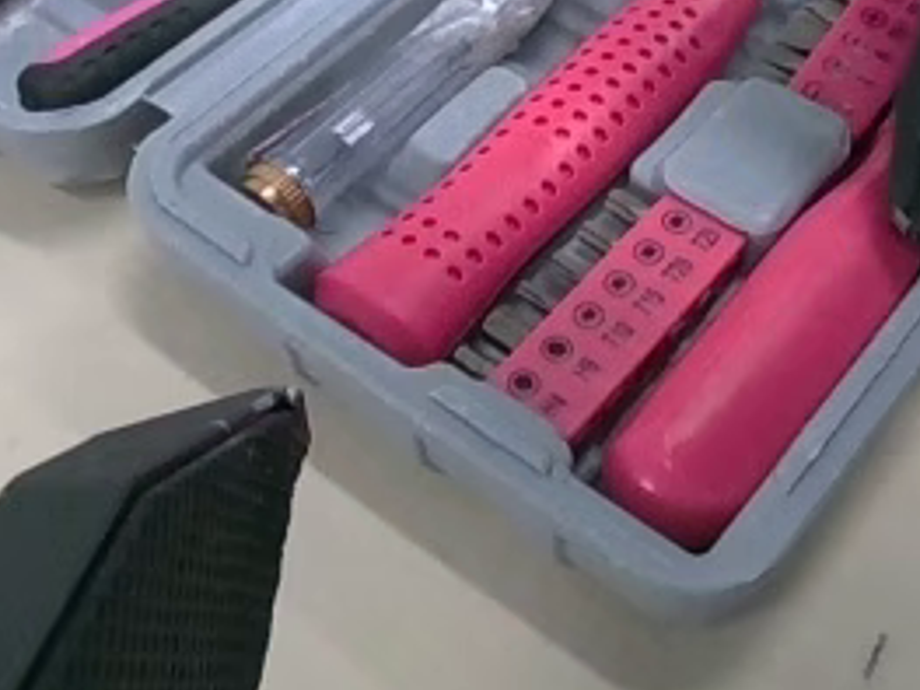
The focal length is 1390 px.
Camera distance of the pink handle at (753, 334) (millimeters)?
203 millimeters
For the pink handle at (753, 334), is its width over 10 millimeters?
yes
